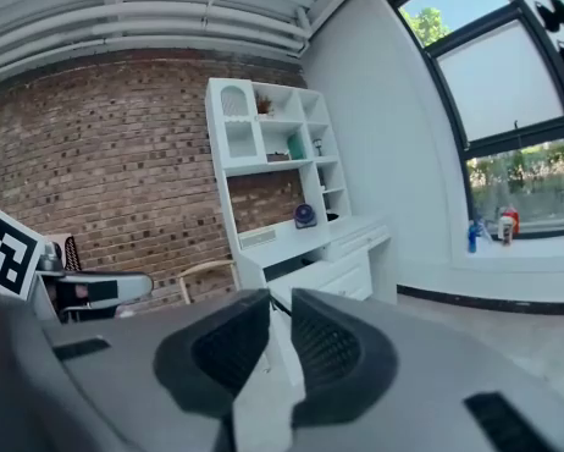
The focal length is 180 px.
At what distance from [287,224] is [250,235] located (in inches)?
16.11

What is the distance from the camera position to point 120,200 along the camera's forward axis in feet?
3.17

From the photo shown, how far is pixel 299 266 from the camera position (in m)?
1.22

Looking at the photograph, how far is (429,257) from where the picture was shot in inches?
44.41

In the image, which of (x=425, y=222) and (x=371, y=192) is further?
(x=371, y=192)

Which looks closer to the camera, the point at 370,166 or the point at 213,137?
the point at 213,137

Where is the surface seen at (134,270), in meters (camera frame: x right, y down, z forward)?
(-0.950, 0.325, 1.030)

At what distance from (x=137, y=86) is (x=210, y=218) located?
46.24 inches

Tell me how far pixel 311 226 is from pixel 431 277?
983 millimetres

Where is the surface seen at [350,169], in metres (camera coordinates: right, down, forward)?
(0.587, -0.467, 1.451)

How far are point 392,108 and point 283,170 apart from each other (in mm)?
996

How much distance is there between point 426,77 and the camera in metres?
0.76

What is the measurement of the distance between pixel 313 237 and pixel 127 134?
4.660 feet

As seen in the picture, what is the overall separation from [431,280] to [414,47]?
68.51 inches

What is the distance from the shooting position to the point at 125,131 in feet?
3.05

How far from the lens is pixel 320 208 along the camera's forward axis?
54.74 inches

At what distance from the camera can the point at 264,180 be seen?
4.780 feet

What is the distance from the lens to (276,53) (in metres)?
1.42

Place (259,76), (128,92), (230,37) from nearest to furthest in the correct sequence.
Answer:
(128,92) < (230,37) < (259,76)

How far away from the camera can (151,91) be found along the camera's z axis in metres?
0.98

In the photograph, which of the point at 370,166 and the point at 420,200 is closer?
the point at 420,200

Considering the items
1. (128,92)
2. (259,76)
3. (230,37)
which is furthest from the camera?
(259,76)

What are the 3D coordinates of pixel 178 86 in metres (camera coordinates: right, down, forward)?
(-0.825, -1.061, 1.071)
